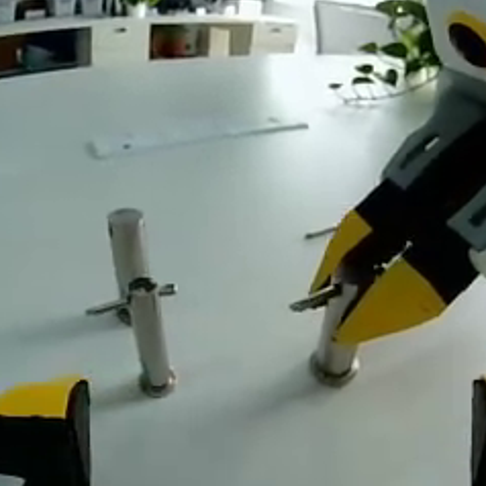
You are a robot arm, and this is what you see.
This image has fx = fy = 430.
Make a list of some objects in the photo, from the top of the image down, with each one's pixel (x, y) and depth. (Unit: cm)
- gray mesh chair: [339, 27]; 167.5 cm
- metal cylinder: [333, 364]; 20.5 cm
- metal cylinder: [158, 376]; 18.7 cm

